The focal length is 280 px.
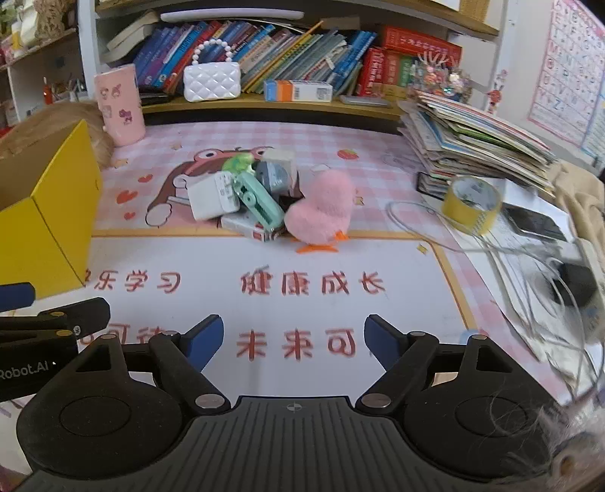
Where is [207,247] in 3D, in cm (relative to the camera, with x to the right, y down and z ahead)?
(-8.9, -0.4, 28.9)

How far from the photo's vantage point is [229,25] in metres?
0.466

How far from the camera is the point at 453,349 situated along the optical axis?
0.257 ft

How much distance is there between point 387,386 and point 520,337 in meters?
0.282

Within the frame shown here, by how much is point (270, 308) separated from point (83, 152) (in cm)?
31.4

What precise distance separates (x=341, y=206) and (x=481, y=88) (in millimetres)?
587

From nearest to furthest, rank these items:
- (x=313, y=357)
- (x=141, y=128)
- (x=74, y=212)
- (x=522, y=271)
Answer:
(x=313, y=357) < (x=74, y=212) < (x=522, y=271) < (x=141, y=128)

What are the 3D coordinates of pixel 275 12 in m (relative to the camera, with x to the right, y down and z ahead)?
(-0.036, -0.505, 0.438)

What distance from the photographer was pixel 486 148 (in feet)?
1.173

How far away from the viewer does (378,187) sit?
39.6 centimetres

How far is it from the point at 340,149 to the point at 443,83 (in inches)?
13.29

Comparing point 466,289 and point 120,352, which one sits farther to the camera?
point 466,289

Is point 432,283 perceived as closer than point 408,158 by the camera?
Yes

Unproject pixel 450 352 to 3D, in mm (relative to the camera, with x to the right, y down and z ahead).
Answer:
(51, 33, 77)

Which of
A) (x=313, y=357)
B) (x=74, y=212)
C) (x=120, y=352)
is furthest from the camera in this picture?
(x=74, y=212)

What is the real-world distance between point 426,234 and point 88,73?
75.1cm

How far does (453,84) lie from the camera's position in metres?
0.503

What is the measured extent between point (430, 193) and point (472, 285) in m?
0.175

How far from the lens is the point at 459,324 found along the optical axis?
0.777 ft

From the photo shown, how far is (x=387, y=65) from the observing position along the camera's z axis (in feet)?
1.859

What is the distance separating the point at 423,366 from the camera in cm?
6.9

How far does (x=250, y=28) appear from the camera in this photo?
0.469 meters

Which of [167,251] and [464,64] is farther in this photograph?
[464,64]
